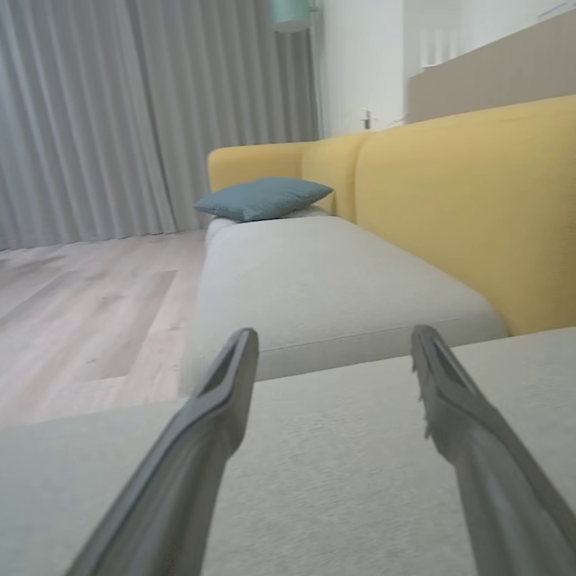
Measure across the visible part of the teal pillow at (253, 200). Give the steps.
True size ≈ 63.1 cm
Opposite edges: (198, 210), (331, 188)
Size in the image = √((331 − 198)² + (210 − 188)²) = 135 px
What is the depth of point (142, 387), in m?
1.129
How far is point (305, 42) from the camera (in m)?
3.292
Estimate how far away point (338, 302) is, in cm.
68.2
